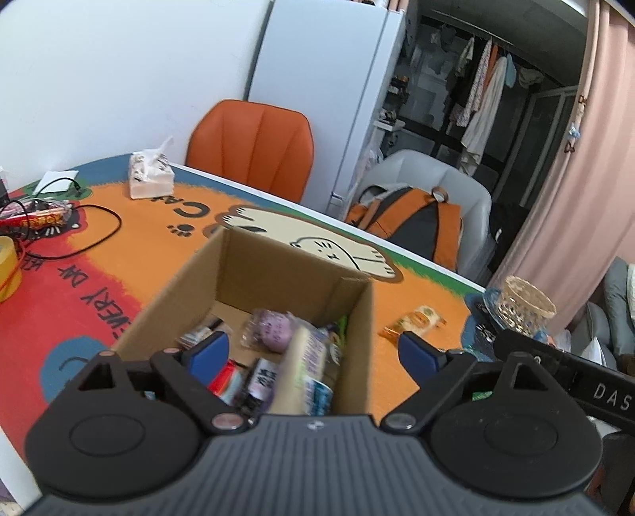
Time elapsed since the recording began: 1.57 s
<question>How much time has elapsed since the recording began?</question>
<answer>1.57 seconds</answer>
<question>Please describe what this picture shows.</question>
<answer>A black robotic gripper is positioned before a table with a colourful printed cover, on which an item-filled cardboard box stands, with chairs, a backpack and a pink curtain in the background.</answer>
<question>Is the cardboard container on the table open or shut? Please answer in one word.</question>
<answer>Open</answer>
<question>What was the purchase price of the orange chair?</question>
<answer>The photo cannot show that.</answer>
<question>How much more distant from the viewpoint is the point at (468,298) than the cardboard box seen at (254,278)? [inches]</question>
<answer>8 inches</answer>
